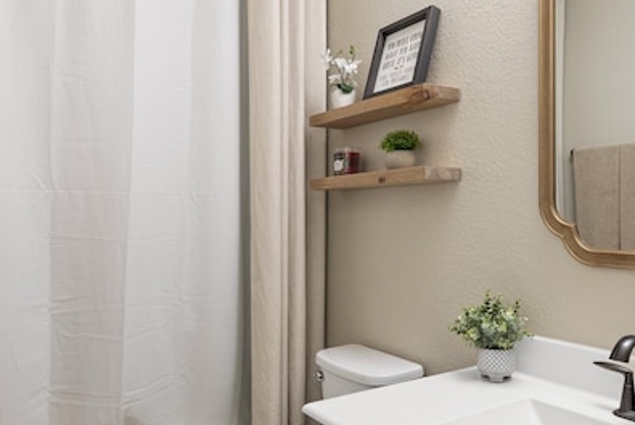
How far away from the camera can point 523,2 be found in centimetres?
135

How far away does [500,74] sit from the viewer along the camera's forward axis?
1415 mm

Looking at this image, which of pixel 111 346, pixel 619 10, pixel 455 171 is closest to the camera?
pixel 619 10

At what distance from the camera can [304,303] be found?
203cm

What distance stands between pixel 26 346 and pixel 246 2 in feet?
4.37

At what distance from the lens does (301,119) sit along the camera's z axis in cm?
202

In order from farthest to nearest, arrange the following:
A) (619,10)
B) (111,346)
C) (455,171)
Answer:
1. (111,346)
2. (455,171)
3. (619,10)

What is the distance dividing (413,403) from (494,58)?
0.88m

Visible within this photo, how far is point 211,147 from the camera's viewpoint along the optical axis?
198 centimetres

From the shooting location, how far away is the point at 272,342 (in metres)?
1.91

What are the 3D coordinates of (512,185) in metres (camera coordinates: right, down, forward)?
(0.49, -0.07, 1.38)

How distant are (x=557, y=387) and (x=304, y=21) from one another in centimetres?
149

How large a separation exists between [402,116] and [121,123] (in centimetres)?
89

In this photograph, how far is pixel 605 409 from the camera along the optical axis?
1.06 metres

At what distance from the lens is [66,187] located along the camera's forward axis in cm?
176

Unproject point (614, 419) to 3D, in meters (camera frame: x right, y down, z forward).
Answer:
(0.55, 0.38, 1.01)

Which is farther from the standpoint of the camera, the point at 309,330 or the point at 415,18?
the point at 309,330

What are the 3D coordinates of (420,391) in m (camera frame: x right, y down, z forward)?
(0.22, 0.39, 1.19)

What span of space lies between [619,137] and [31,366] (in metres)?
1.69

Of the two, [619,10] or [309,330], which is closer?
[619,10]

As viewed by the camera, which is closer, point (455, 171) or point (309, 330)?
point (455, 171)

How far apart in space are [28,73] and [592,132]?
5.07ft

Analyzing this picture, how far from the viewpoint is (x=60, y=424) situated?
1772 millimetres
